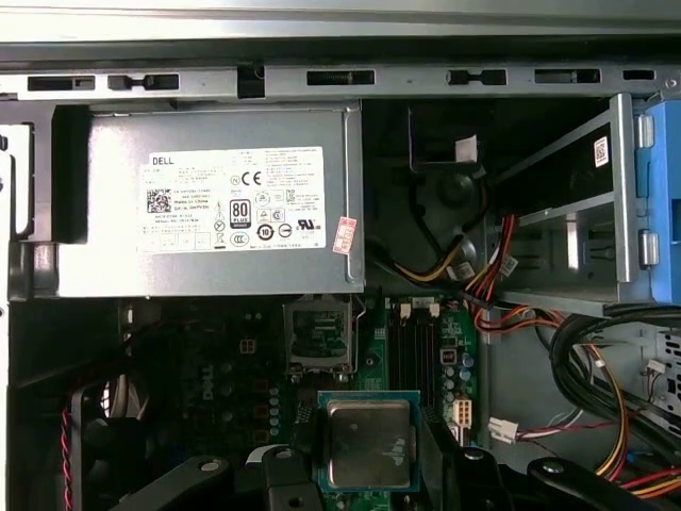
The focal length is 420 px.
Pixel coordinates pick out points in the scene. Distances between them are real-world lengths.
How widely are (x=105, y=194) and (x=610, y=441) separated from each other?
37.7cm

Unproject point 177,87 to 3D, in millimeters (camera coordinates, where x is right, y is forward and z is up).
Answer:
(-65, 167, 69)

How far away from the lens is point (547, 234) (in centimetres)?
32.1

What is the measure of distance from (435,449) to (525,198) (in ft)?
0.640

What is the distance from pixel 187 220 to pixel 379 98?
93mm

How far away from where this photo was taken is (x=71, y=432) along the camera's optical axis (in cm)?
17.0

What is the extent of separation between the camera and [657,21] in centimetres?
16.6

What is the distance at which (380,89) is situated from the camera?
0.549 ft

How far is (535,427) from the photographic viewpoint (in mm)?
323

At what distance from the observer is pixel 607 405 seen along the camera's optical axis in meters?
0.277

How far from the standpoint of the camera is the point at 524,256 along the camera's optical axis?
32.0 cm

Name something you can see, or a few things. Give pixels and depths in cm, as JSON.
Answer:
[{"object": "open socket", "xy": [320, 332], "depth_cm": 31.3}, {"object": "cpu", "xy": [368, 443], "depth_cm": 15.2}, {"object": "grey power supply", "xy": [117, 213], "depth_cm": 17.4}]

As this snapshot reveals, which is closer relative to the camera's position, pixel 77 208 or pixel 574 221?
pixel 77 208

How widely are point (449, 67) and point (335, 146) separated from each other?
5.5cm

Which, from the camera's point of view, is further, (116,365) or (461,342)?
(461,342)

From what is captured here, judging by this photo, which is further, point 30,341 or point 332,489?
point 30,341

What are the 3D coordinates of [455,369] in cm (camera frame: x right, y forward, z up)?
(8.5, 31.1, -8.0)

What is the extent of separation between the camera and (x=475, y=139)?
17.7 cm
